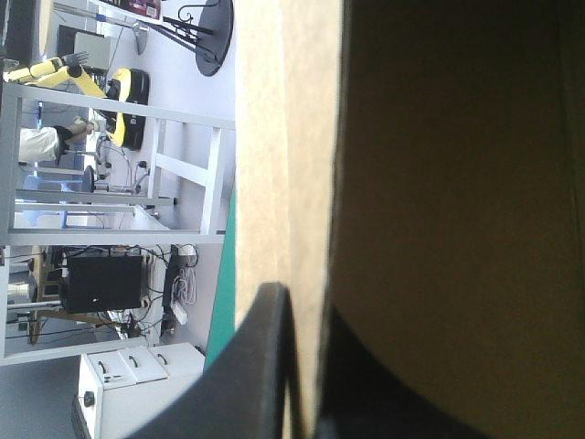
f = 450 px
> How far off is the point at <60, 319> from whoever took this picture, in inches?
Roughly 108.0 inches
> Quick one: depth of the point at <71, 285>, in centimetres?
Roughly 233.8 centimetres
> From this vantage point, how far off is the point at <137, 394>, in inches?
Roughly 71.2 inches
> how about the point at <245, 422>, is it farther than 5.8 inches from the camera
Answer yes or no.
No
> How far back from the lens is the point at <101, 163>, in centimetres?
Roughly 376.9 centimetres
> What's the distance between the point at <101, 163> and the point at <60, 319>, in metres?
Roughly 1.457 metres
